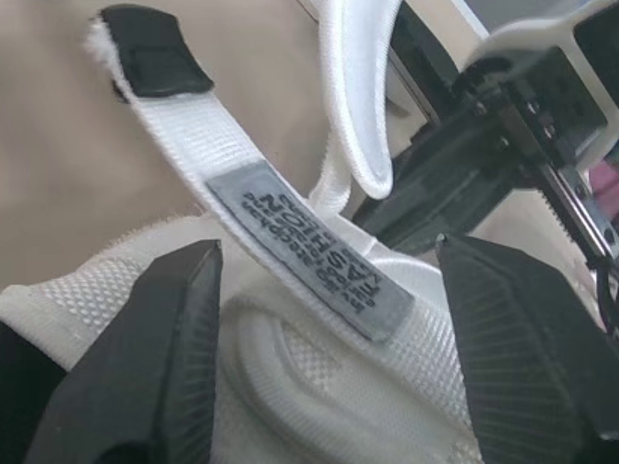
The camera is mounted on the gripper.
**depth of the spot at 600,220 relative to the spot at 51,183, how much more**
68 millimeters farther.

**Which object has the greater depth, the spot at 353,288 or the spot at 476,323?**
The spot at 353,288 is the more distant one.

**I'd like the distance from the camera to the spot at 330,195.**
Looks like 135 millimeters.

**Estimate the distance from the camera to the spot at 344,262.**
That's 113 millimeters.

